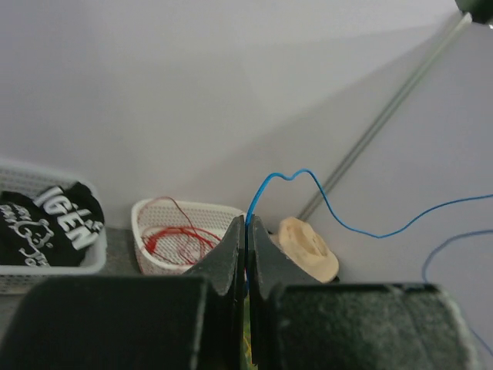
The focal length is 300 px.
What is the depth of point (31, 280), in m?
0.466
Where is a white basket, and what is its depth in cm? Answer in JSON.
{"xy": [21, 177], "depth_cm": 58.5}
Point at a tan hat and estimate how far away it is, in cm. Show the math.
Location: (296, 239)
Opposite edges: (280, 222), (335, 277)
Apparent size = sqrt((335 - 280)^2 + (277 - 222)^2) = 78 px
Physical size: about 23.0 cm
Depth = focal length * physical size / apparent size = 300 * 23.0 / 78 = 88.5 cm
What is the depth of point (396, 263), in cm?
85.5
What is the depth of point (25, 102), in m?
0.528
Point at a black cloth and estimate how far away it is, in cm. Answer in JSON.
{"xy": [50, 229], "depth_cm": 48.7}
